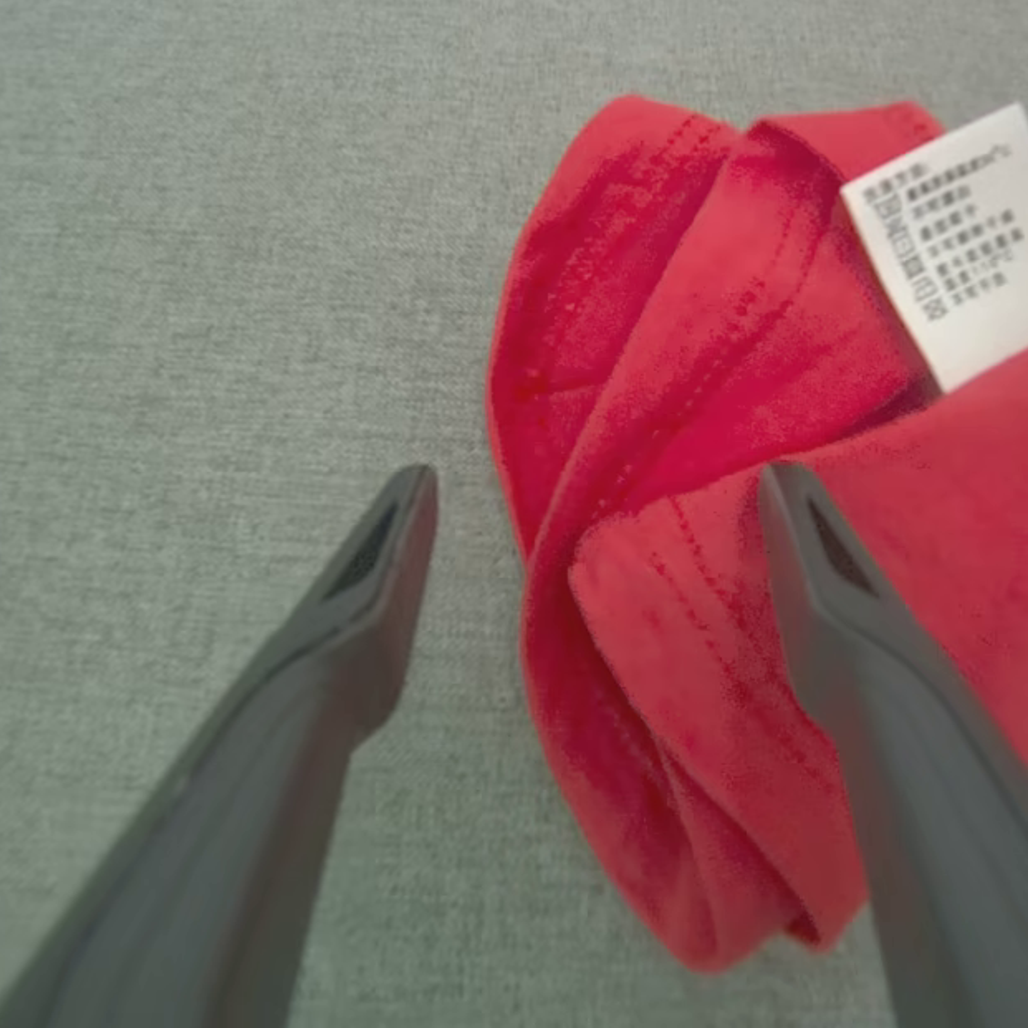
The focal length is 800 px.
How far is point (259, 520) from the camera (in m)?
0.133
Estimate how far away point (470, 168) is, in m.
0.172
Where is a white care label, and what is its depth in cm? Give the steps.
Pixel: (952, 211)
Edges: (927, 145), (1027, 346)
Span in pixels = sqrt((1027 - 927)^2 + (346 - 145)^2) = 225 px
True span: about 3.3 cm
Distance from the camera = focal length * true span / span in pixels = 800 * 3.3 / 225 = 11.7 cm
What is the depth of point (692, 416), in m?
0.122
